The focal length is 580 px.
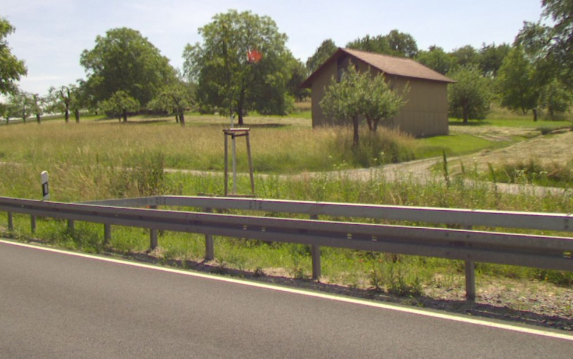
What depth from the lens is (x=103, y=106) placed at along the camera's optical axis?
6393 centimetres

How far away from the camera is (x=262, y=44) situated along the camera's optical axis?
62500mm

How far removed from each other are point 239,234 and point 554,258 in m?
3.92

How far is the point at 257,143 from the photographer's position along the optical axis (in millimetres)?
29075

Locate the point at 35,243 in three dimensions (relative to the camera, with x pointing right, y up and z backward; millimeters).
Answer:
(-4808, -1196, -10808)

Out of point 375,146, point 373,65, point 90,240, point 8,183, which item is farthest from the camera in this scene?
point 373,65

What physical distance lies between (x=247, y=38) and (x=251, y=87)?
6.05 meters

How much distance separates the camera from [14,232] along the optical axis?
12.0 m

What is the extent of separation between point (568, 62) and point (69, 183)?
166 ft

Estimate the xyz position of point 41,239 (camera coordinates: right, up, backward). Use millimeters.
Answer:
(-4857, -1160, -11195)

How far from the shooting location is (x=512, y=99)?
8059 cm

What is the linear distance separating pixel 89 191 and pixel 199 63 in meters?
53.3

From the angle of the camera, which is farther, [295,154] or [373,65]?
[373,65]

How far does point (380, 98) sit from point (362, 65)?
17.2 m

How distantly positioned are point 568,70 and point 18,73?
156 feet

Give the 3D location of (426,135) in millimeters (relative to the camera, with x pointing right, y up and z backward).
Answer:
(10940, 3413, -46871)

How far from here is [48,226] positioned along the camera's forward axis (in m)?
13.3

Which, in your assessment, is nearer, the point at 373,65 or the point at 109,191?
the point at 109,191

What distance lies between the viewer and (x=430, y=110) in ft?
156

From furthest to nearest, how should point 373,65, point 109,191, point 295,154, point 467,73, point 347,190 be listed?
point 467,73, point 373,65, point 295,154, point 109,191, point 347,190

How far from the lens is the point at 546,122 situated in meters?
71.8

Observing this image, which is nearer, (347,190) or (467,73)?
(347,190)

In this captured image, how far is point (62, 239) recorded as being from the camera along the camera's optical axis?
424 inches
